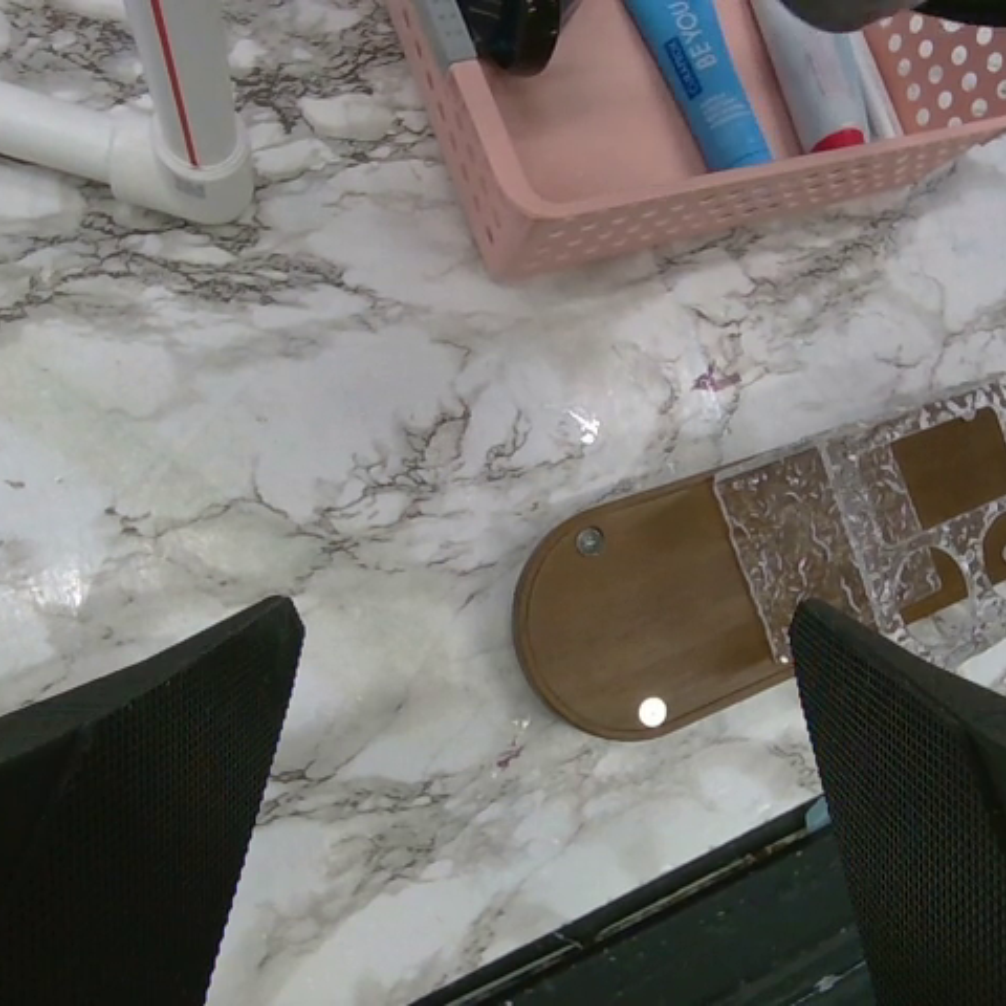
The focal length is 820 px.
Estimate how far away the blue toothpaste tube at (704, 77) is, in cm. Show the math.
Actual span ≈ 3.2 cm
Edges: (673, 93), (733, 63)
Span in the image = √((733 − 673)² + (93 − 63)²) = 67 px
Distance = focal length × actual span ÷ span in the image = 820 × 3.2 ÷ 67 = 39.2 cm
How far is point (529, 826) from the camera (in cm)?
34.9
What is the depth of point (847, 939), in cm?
39.2
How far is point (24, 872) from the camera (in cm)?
7.7
